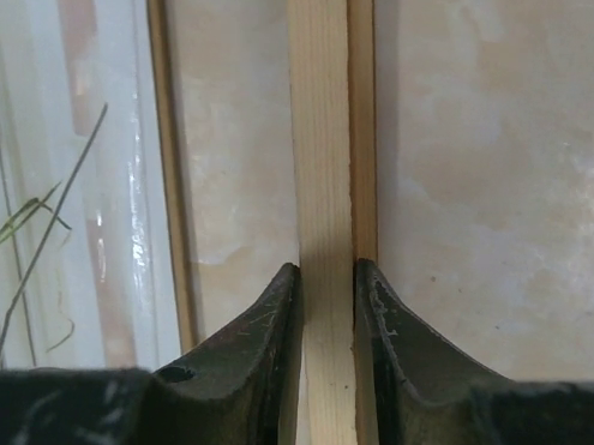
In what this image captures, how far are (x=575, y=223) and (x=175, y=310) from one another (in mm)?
124

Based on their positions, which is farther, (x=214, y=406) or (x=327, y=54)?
(x=327, y=54)

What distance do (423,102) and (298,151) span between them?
3.8 cm

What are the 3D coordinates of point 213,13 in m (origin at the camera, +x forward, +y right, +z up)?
(0.143, -0.023, 0.057)

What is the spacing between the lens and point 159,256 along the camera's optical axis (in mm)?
168

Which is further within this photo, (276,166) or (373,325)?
(276,166)

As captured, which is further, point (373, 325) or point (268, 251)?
point (268, 251)

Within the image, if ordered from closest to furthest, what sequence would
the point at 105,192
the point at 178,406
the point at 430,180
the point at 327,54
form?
1. the point at 178,406
2. the point at 327,54
3. the point at 430,180
4. the point at 105,192

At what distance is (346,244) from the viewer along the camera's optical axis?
0.13 meters

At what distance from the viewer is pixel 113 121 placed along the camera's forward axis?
0.519 feet

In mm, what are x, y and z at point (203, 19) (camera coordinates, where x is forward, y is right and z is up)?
(144, -26, 56)

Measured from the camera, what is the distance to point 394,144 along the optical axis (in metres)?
0.14

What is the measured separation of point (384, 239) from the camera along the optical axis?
5.95 inches

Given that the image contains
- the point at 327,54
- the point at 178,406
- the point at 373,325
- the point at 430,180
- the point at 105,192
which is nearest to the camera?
the point at 178,406

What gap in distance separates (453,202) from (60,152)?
0.12 meters

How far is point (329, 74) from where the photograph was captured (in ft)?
0.41

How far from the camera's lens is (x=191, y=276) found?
0.17 metres

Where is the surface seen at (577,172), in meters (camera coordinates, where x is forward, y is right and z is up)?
(0.133, 0.076, 0.014)

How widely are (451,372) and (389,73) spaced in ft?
0.29

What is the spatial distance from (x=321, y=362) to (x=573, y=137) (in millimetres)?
91

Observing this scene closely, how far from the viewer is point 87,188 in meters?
0.17

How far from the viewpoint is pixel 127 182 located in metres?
0.16

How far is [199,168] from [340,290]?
5.6cm
